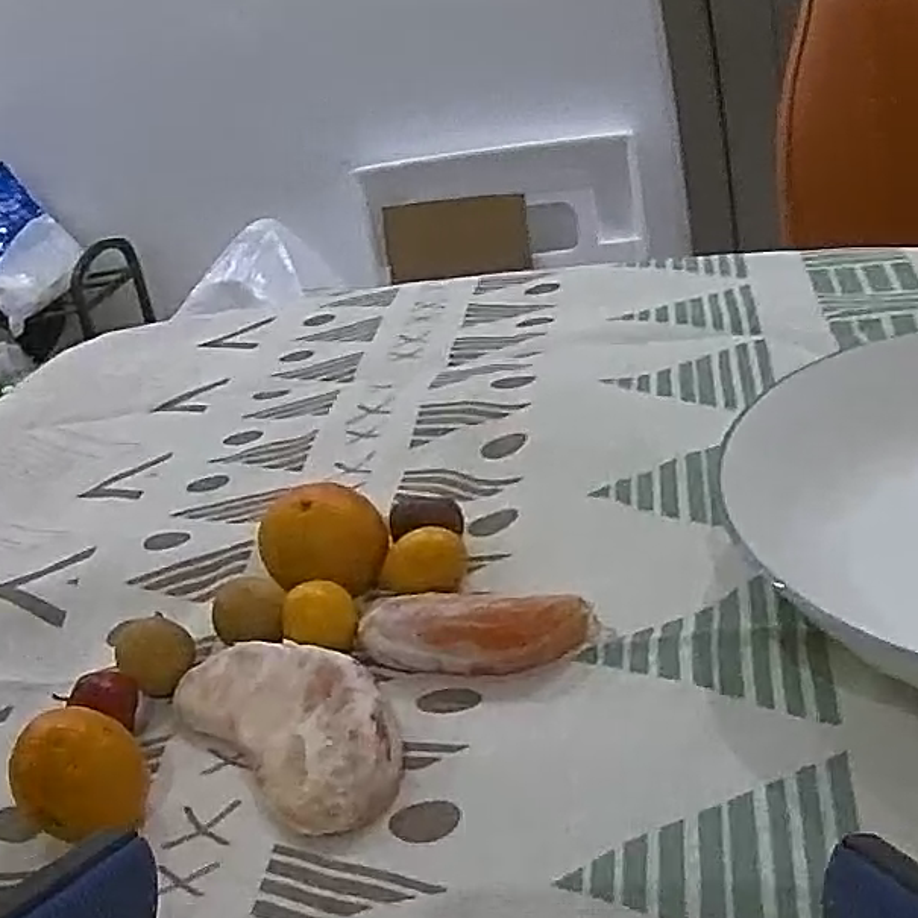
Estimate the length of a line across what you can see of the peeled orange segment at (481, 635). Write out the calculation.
Actual size ≈ 7.0 cm
Edge pixels: (360, 635), (591, 635)
Size in the image = 591 - 360 = 231 px
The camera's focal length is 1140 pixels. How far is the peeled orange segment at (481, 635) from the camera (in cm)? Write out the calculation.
Depth = focal length * actual size / size in the image = 1140 * 7.0 / 231 = 34.5 cm
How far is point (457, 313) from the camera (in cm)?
59.1
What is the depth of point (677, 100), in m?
1.666
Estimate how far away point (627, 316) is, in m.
0.542
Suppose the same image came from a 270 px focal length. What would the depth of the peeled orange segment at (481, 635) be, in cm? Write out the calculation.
Depth = focal length * actual size / size in the image = 270 * 7.0 / 231 = 8.2 cm
